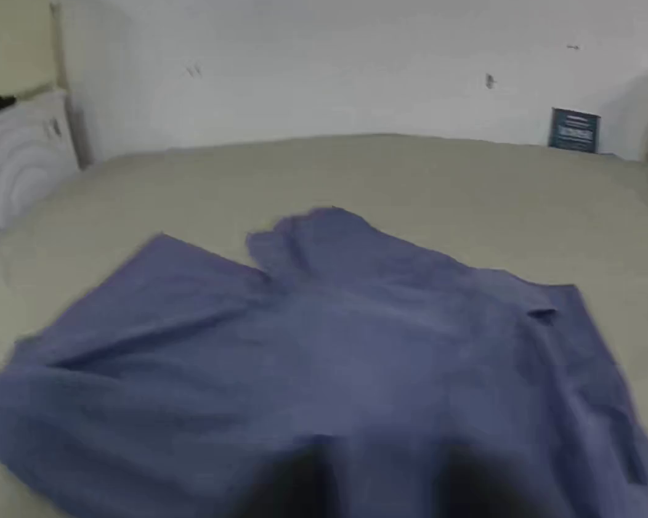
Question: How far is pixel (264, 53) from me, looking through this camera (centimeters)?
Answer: 101.9 centimeters

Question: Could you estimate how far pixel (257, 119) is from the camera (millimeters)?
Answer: 1136 millimeters

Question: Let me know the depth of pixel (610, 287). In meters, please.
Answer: 0.301 meters

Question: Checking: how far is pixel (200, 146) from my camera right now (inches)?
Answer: 48.4 inches

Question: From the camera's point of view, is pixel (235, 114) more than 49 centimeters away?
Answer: Yes

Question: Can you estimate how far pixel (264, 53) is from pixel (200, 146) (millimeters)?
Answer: 410 millimeters

